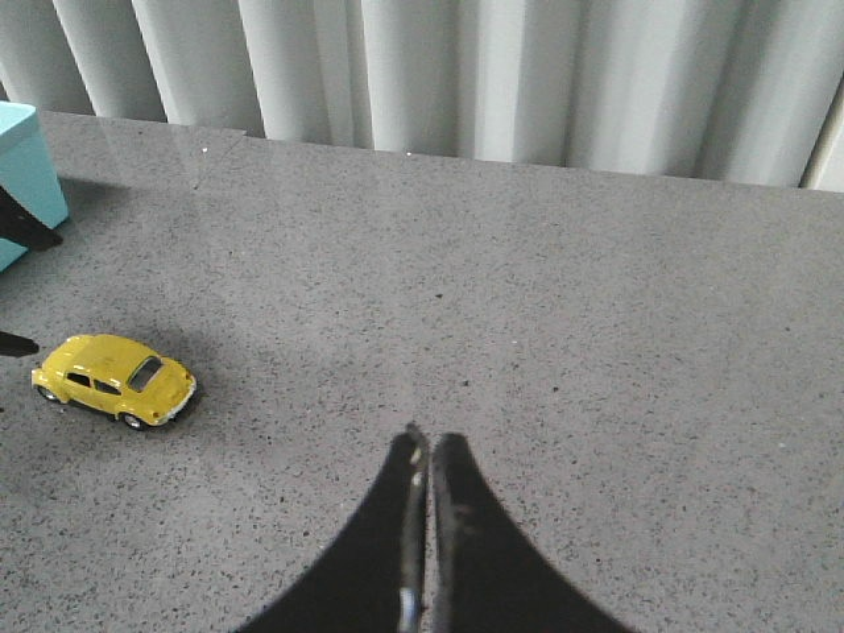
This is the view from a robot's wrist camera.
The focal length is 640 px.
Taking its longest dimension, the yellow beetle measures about 0.098 meters.
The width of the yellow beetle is 0.047 meters.
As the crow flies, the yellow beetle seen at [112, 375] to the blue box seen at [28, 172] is 0.239 meters.
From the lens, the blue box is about 0.534 meters away.
